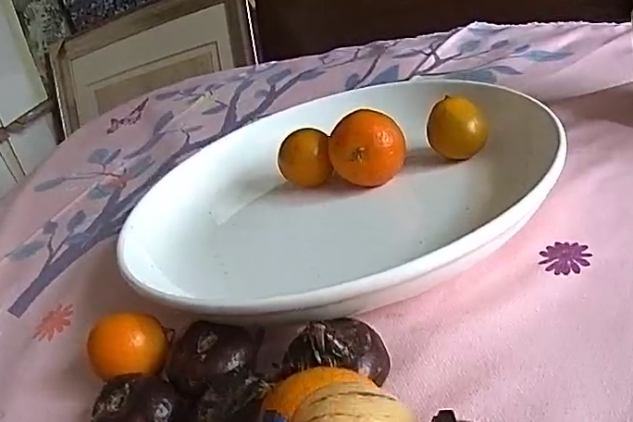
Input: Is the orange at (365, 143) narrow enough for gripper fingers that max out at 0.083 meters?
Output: Yes.
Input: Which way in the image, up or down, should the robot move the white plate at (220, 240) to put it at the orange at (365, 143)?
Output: Up.
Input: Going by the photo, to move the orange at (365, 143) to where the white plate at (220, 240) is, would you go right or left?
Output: Left.
